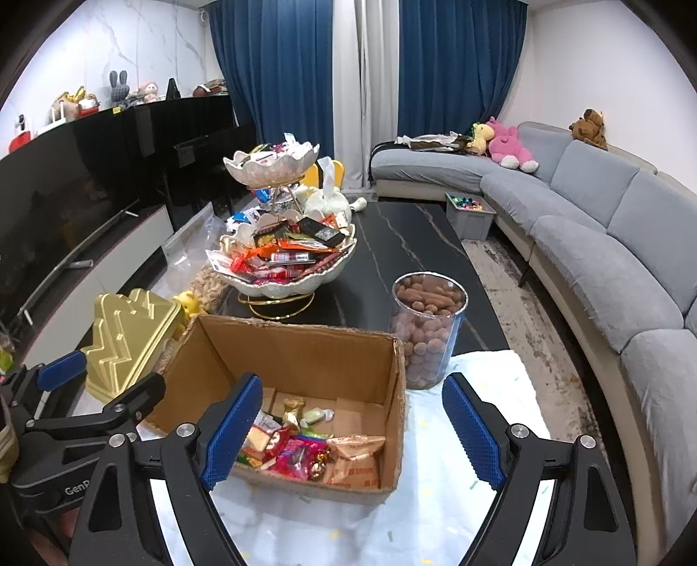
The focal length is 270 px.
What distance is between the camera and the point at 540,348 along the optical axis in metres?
0.89

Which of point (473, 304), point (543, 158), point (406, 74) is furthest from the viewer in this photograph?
point (406, 74)

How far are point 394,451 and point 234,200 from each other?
215.5 centimetres

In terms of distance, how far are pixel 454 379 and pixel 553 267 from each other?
3.631 ft

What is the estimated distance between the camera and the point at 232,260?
1.559ft

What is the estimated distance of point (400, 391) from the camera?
0.22 meters

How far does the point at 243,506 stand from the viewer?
0.24 meters

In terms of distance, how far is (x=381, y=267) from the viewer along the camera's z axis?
0.62 metres

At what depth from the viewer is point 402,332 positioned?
0.33 meters

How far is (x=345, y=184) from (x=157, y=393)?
2530mm

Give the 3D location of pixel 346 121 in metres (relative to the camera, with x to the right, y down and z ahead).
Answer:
(-0.055, -1.588, 2.010)

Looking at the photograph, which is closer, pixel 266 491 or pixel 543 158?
pixel 266 491

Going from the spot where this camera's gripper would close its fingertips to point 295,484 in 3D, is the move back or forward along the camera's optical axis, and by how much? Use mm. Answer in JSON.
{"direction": "forward", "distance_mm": 38}

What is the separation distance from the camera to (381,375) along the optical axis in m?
0.30

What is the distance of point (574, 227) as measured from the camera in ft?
2.62

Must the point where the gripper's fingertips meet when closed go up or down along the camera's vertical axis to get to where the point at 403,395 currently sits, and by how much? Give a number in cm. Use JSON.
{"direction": "down", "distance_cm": 4.1}

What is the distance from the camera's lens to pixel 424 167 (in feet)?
5.14

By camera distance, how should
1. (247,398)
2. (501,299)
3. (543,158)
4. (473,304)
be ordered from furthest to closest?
(543,158)
(501,299)
(473,304)
(247,398)

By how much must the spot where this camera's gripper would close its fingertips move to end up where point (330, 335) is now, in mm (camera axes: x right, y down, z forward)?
(-23, -1, 136)

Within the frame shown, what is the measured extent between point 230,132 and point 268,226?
1.82 meters

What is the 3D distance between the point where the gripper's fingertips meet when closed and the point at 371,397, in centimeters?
22.8

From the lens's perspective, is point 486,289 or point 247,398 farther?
point 486,289

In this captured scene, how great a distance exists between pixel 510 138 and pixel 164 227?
265.2 centimetres

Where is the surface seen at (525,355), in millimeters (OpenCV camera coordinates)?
(672, 215, 878)

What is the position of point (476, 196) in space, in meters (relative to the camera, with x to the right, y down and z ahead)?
(0.853, -0.713, 1.611)

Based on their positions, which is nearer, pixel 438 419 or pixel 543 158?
pixel 438 419

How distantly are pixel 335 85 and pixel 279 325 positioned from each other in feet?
8.01
